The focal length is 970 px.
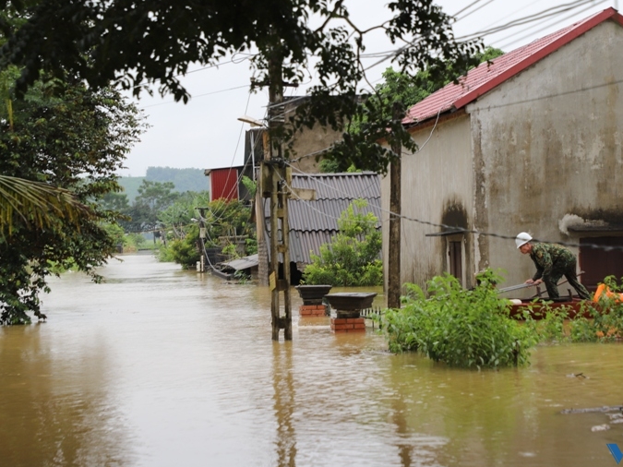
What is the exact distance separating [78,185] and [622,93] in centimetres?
1433

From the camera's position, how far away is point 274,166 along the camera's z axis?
16.8m

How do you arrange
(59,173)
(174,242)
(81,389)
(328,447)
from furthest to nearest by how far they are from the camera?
(174,242) > (59,173) > (81,389) > (328,447)

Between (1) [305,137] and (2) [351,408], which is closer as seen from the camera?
(2) [351,408]

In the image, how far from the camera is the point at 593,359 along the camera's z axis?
43.9ft

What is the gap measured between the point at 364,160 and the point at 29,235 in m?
15.3

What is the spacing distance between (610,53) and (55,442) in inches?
593

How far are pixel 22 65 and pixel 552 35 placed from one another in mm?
17281

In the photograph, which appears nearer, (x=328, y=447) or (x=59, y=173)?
(x=328, y=447)

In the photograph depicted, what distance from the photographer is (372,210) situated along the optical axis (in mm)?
35555

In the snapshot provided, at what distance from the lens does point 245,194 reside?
56205 mm

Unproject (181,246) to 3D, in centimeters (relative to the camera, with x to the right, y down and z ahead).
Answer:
(-842, 87, 6278)

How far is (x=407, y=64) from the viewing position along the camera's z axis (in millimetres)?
8616

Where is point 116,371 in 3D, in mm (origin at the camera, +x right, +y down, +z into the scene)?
(-2898, 2053, 14435)

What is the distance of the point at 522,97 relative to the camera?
2006cm

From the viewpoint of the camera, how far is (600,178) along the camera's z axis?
798 inches

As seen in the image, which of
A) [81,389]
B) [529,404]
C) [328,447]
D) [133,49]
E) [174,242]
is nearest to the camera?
[133,49]

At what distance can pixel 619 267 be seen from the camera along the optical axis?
20.3 m

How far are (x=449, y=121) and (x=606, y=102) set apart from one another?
333 centimetres

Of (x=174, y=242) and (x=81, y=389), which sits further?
(x=174, y=242)

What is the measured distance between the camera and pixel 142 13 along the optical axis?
649 centimetres

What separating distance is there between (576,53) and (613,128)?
5.82ft

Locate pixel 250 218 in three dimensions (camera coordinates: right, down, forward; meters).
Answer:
(-3.17, -0.79, 50.47)
